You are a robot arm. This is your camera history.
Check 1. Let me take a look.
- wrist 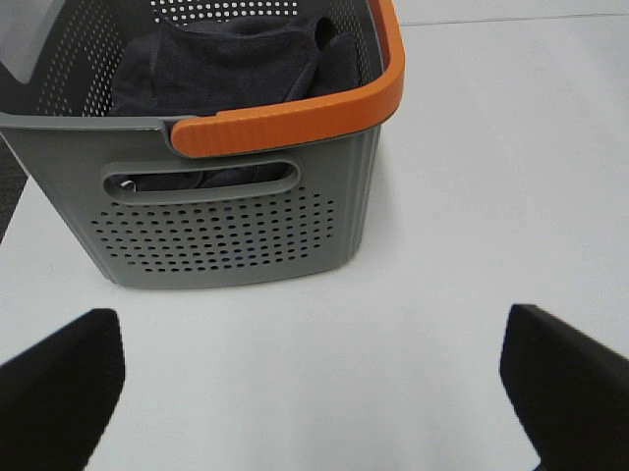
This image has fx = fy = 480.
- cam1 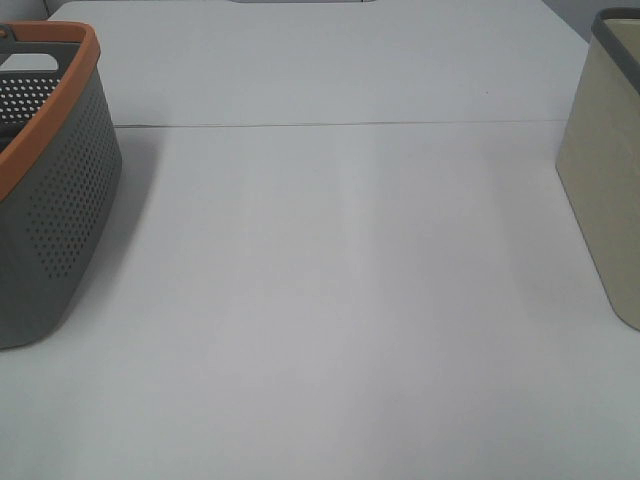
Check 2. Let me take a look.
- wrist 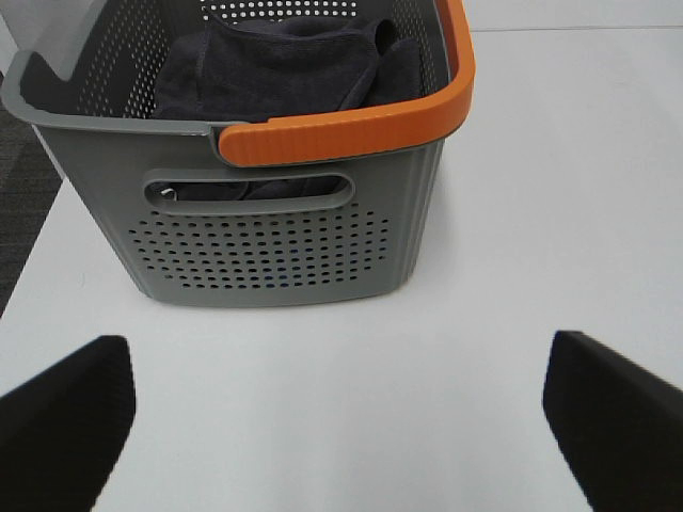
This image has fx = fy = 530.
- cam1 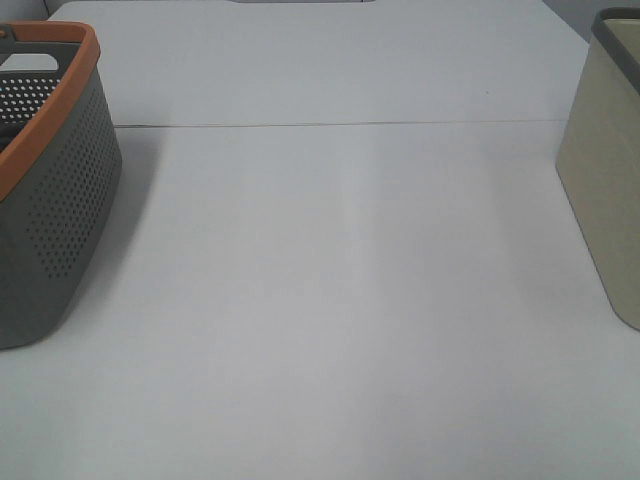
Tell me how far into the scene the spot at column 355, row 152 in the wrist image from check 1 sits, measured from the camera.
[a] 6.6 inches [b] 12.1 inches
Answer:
b
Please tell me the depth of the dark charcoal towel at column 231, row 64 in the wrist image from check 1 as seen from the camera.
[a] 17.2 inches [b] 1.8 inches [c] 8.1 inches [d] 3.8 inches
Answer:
a
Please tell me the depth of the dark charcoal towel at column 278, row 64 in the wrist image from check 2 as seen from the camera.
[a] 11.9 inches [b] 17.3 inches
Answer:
b
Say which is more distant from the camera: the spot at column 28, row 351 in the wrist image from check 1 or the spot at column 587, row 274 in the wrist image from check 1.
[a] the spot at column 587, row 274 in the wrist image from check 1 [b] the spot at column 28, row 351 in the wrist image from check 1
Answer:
a
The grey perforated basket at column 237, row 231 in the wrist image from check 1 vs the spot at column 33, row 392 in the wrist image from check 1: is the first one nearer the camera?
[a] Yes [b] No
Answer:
b
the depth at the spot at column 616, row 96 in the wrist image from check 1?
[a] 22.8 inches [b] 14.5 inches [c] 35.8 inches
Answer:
a
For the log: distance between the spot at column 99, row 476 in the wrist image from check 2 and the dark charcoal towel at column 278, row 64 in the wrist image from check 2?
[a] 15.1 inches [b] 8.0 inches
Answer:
a
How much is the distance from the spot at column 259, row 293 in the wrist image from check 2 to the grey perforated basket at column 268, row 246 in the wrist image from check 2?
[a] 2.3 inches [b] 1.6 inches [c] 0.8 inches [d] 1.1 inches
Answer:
a
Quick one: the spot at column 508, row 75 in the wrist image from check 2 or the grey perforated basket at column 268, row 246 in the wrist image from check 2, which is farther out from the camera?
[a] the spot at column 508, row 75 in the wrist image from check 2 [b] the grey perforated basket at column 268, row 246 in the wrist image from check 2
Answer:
a
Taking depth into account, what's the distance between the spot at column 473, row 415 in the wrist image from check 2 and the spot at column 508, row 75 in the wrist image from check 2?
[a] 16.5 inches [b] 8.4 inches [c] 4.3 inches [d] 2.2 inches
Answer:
a
